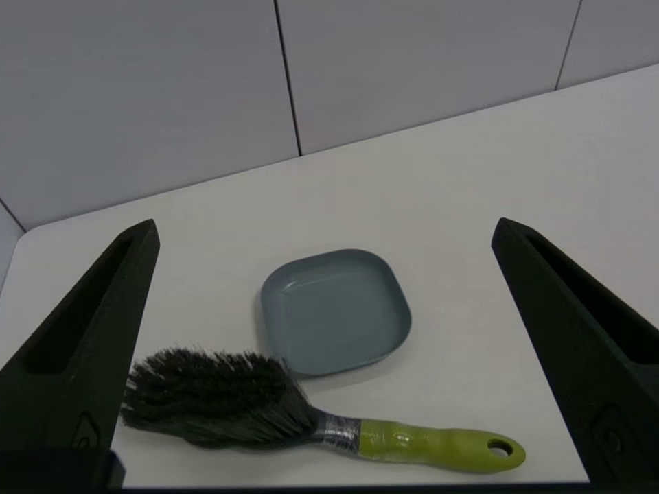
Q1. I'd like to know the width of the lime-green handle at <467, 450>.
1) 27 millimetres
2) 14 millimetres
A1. 1)

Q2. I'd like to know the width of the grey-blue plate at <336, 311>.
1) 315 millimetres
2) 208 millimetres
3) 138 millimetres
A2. 3)

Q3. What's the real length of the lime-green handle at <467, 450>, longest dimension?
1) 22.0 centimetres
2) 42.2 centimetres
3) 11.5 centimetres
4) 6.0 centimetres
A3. 3)

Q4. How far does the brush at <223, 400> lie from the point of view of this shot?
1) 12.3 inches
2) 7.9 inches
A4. 1)

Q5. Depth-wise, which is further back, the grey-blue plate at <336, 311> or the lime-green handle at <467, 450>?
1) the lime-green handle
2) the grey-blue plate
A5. 2)

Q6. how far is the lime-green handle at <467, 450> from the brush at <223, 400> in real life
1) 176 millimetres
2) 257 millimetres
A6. 1)

